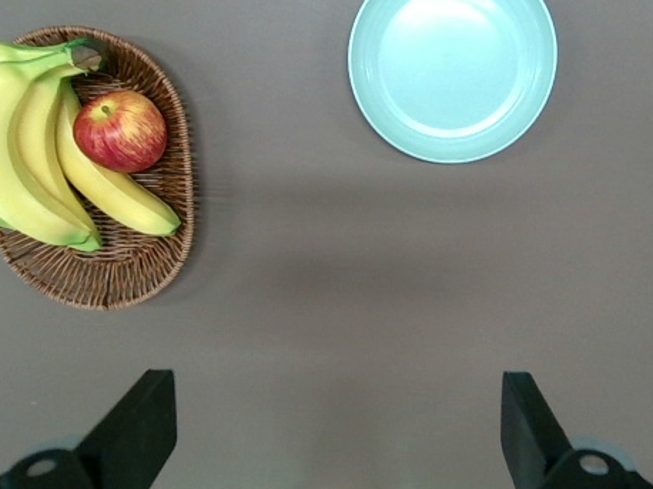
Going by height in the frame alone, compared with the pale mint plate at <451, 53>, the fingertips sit lower.
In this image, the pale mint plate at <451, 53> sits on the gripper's right.
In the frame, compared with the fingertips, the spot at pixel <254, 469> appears lower.
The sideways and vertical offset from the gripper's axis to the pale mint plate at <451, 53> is 3 inches right and 6 inches up.
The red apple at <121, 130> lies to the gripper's left.
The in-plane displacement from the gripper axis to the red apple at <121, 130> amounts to 8 inches left and 3 inches up.
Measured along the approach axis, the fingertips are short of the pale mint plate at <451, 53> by 15 inches.
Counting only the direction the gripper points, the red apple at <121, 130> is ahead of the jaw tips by 13 inches.
